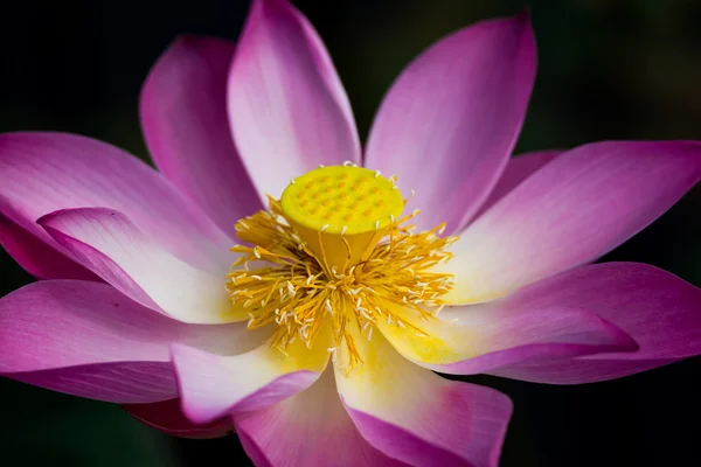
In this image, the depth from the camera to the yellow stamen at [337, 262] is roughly 372 mm.
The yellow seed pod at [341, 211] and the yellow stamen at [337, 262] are 16 mm apart.
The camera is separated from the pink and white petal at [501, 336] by 352 mm.
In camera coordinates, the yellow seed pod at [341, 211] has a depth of 366 mm.
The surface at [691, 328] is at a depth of 340 mm.
